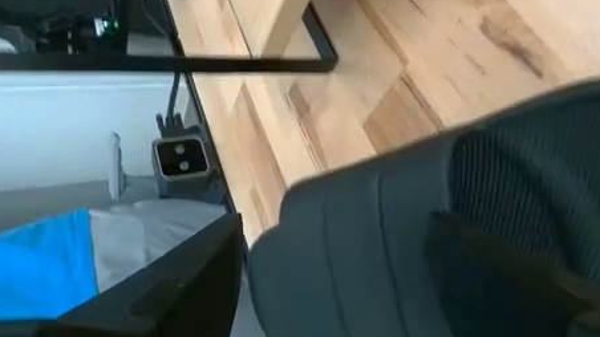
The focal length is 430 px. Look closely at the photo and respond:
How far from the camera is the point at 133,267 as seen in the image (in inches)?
25.91

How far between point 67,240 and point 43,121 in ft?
8.559

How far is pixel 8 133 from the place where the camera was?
280.8 cm

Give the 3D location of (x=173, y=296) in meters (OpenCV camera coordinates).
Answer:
(-0.019, 0.019, 0.064)

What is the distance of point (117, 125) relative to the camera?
3085mm

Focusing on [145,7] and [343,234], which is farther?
[145,7]

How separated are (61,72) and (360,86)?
13.3cm

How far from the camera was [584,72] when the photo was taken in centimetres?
12.4

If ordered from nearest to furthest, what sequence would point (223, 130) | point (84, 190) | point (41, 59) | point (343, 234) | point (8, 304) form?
1. point (343, 234)
2. point (41, 59)
3. point (223, 130)
4. point (8, 304)
5. point (84, 190)

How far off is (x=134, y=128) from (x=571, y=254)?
130.82 inches

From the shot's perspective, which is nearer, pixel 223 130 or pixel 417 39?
pixel 417 39

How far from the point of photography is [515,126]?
4.20 inches

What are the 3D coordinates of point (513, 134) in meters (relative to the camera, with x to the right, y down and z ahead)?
(0.053, -0.008, 0.107)

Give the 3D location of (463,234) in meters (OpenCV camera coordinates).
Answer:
(0.034, 0.014, 0.090)

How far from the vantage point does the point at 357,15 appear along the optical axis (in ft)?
0.690

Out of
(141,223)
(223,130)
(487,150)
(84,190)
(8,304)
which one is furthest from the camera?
(84,190)

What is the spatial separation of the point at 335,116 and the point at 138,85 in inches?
116.36

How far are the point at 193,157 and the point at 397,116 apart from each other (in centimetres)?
24.5

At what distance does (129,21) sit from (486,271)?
2.571 ft

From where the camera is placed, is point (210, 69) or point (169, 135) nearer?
point (210, 69)

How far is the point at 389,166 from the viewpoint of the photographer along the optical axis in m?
0.128

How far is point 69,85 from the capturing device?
2.736 metres

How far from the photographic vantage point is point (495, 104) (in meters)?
0.150
